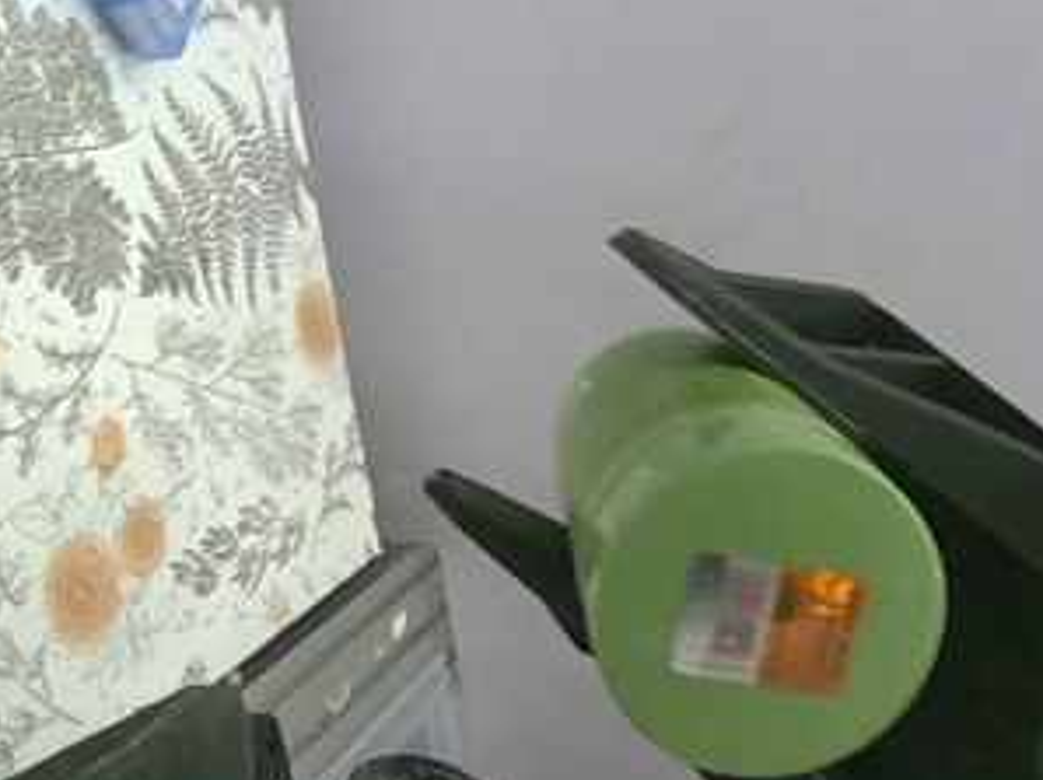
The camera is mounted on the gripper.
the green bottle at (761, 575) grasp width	2 inches
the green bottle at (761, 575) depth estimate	7 inches
